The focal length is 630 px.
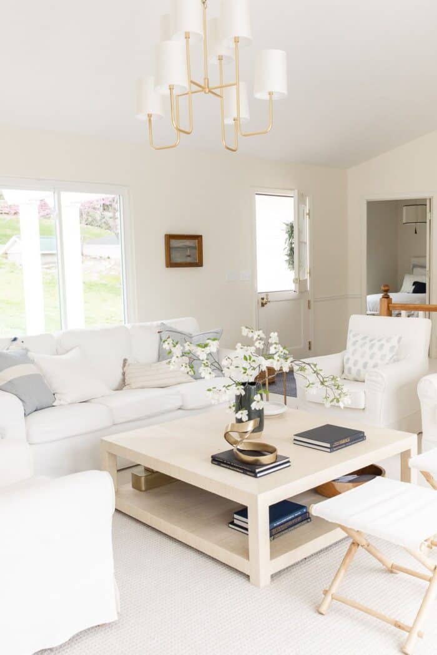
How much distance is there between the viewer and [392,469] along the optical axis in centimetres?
394

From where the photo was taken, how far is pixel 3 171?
506 cm

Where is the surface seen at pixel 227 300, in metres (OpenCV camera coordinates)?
(0.10, -0.29, 6.89)

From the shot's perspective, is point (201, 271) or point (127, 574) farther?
point (201, 271)

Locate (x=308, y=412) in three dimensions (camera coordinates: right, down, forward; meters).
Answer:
(0.67, 0.63, 4.69)

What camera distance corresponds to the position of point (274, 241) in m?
7.51

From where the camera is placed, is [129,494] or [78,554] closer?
[78,554]

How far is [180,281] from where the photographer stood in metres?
6.42

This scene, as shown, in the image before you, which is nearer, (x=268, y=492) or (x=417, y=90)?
(x=268, y=492)

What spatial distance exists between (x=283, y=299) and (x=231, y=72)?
10.4 ft

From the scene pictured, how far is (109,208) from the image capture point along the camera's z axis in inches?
231

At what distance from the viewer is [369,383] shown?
435cm

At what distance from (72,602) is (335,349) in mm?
6560

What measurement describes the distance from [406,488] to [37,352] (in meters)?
2.75

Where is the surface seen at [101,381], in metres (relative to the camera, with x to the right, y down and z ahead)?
(-0.82, 0.38, 4.46)

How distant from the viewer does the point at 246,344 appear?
276 inches

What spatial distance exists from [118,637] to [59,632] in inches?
10.0

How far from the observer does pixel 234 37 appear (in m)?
2.89

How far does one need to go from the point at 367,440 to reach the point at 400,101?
4334 mm

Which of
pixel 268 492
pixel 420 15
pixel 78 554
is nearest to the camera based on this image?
pixel 78 554

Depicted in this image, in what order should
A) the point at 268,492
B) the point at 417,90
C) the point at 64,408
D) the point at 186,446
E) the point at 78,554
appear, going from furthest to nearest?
the point at 417,90 > the point at 64,408 > the point at 186,446 > the point at 268,492 > the point at 78,554

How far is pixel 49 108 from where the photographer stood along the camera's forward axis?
494cm

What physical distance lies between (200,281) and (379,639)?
469 cm
